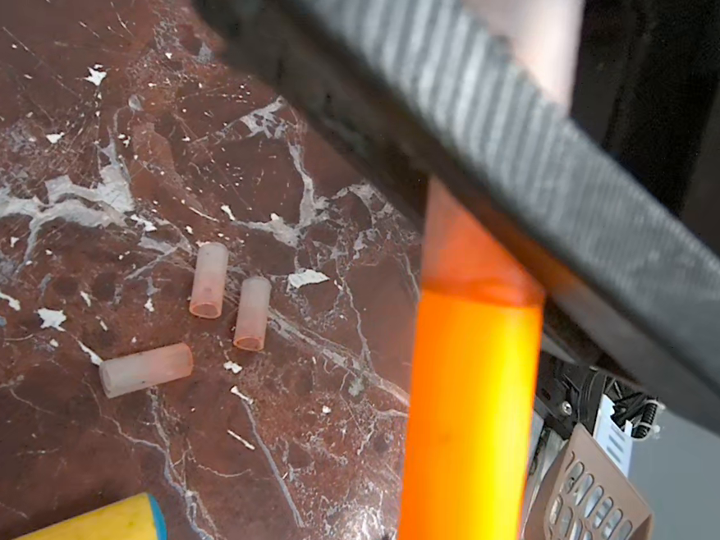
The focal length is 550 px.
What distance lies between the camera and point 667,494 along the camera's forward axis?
1.414 ft

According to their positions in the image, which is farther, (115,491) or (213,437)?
(213,437)

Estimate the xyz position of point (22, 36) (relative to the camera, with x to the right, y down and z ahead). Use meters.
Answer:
(-0.178, -0.117, 0.328)

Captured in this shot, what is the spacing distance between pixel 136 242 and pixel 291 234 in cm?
9.0

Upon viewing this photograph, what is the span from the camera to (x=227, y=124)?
374 mm

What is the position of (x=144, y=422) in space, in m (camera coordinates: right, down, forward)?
(-0.095, 0.065, 0.266)

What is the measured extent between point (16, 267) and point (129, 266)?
4.6 cm

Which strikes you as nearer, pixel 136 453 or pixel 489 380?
pixel 489 380

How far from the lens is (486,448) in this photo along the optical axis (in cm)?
6.0

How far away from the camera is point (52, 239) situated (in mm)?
284

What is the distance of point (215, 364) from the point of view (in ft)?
0.97

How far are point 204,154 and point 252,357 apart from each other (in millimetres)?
124

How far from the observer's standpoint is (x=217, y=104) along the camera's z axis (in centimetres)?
37.6

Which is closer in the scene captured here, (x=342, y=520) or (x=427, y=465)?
(x=427, y=465)

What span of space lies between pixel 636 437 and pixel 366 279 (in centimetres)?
27.5

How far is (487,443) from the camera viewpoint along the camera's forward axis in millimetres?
60

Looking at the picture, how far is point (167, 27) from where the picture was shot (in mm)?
385

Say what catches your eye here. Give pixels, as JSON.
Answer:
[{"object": "orange pen", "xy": [465, 440]}]
